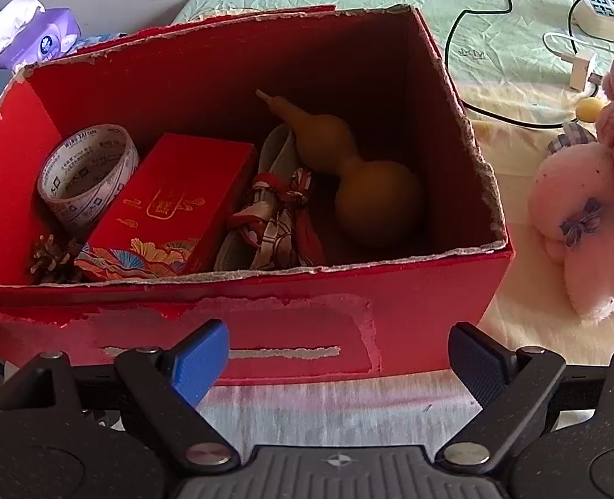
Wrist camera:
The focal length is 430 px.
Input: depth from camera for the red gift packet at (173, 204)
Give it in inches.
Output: About 10.9 inches.
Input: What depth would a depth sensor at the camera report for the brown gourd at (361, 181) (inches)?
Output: About 10.5 inches.
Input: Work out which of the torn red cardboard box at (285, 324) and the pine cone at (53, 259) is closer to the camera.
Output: The torn red cardboard box.
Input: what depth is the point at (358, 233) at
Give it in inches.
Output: About 10.7 inches.
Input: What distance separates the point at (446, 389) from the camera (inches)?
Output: About 9.3 inches.
